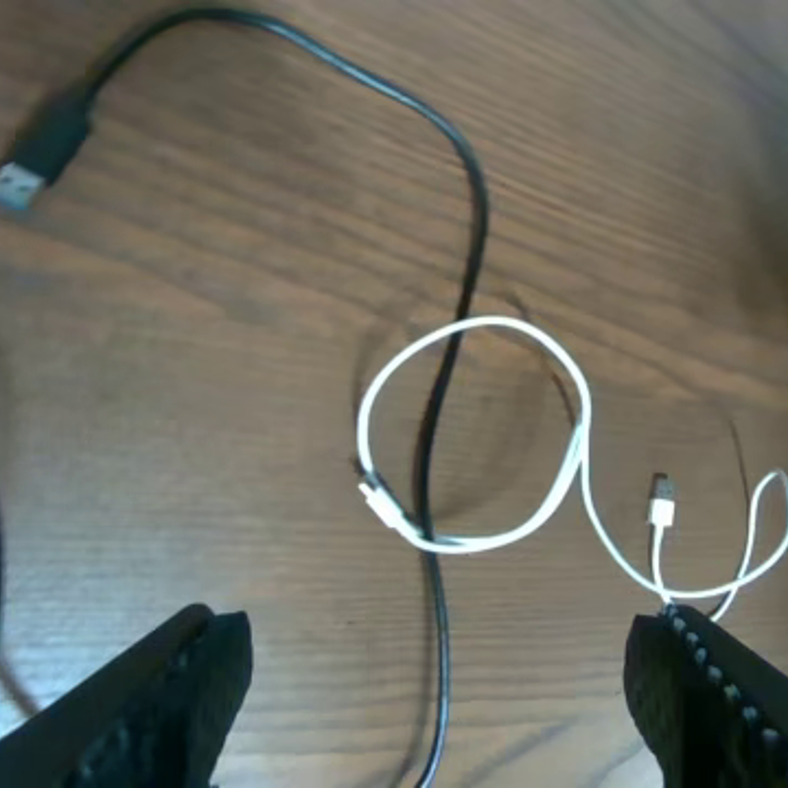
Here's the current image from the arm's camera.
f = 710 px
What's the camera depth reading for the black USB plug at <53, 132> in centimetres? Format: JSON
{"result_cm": 24}

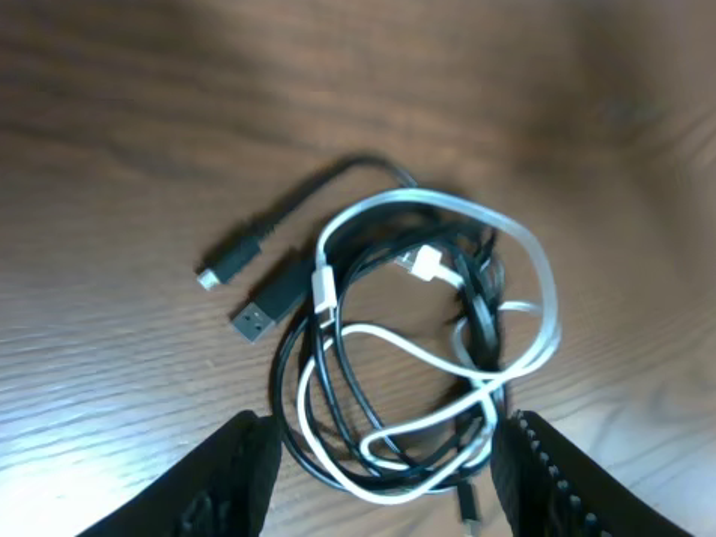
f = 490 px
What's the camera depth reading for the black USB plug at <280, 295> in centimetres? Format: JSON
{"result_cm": 20}

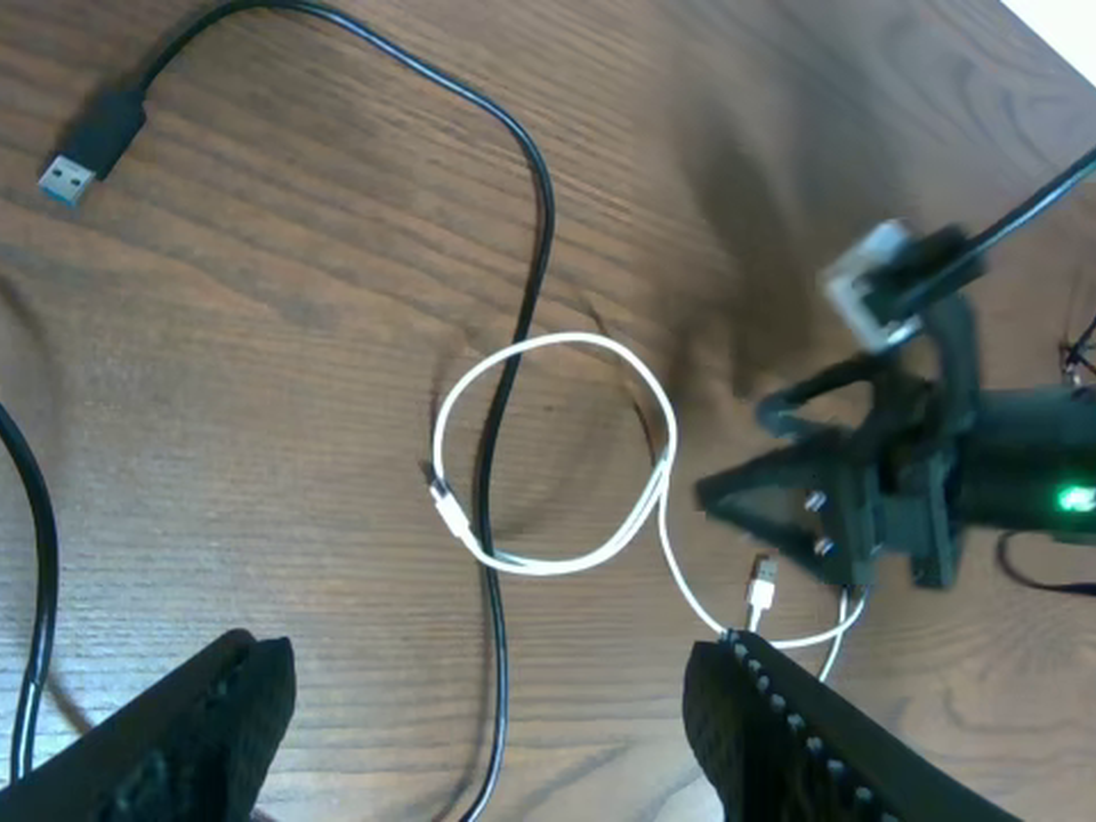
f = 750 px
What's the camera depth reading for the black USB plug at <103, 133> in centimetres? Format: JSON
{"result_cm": 24}

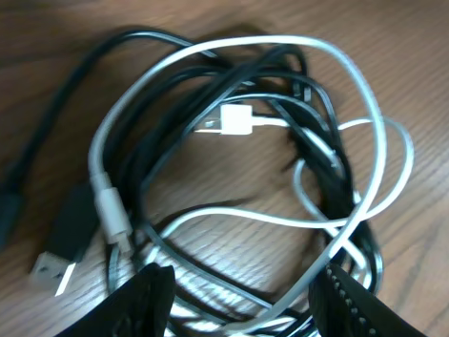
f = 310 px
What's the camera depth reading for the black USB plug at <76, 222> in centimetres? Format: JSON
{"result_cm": 12}

